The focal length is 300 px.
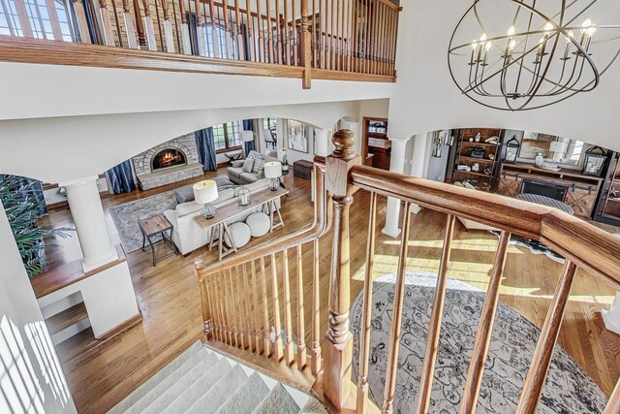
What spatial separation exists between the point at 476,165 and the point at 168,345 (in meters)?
7.97

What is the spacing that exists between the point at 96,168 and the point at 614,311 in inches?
227

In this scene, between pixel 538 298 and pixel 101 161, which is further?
pixel 538 298

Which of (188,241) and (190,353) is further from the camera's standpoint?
(188,241)

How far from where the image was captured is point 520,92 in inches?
137

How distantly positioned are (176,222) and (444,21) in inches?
193

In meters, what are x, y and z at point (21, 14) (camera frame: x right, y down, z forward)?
(-1.40, -0.94, 1.44)

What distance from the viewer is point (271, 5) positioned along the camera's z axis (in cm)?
608

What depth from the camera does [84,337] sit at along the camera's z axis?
3.43 meters

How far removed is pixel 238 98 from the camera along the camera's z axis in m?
2.49

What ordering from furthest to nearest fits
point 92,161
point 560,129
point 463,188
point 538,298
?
point 538,298, point 560,129, point 92,161, point 463,188

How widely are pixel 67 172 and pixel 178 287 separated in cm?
233

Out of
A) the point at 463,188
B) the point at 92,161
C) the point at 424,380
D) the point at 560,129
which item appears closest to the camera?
the point at 463,188

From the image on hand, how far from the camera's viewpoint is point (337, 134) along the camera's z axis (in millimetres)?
920

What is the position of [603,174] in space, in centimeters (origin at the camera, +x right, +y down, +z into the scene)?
(607, -68, 612)

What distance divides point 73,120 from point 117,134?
1.04ft

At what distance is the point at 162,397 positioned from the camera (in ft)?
7.38

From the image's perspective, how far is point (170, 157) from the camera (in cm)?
889

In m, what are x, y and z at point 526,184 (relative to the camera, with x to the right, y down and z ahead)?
(5.17, -0.53, 7.05)

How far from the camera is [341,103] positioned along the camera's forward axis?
5.60 metres

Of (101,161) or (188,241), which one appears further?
(188,241)

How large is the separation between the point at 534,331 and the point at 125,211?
7.74m

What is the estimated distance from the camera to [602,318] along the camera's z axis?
11.9 feet
